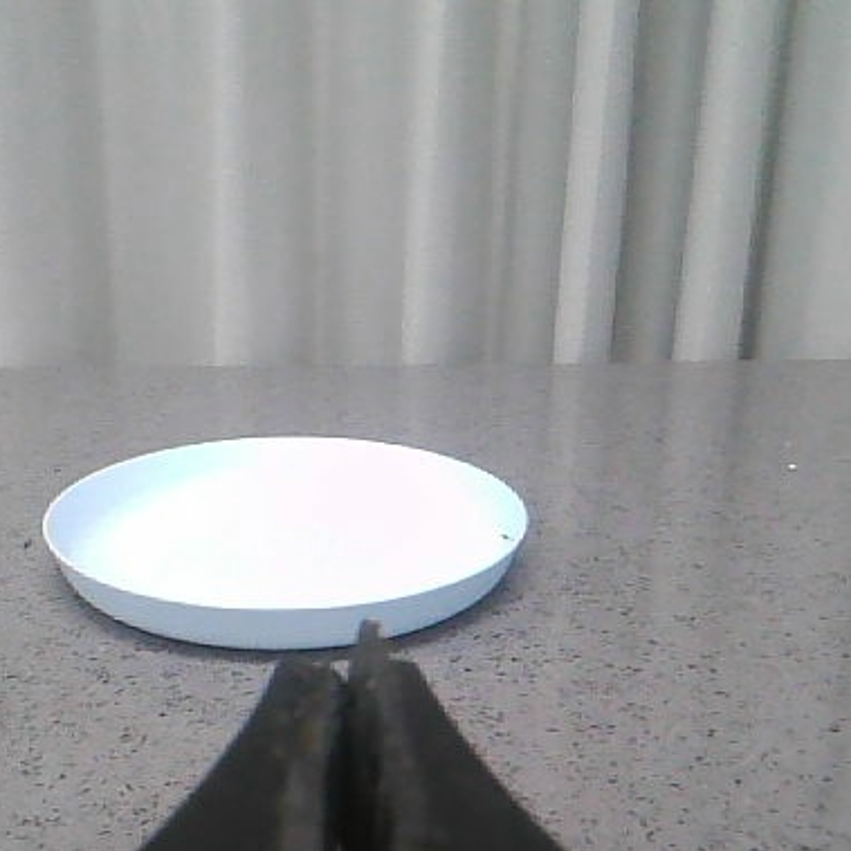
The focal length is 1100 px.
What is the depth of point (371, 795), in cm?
9.8
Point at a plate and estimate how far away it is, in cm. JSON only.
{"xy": [266, 544], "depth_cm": 44.2}
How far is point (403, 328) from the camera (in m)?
0.758
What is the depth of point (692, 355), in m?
0.777
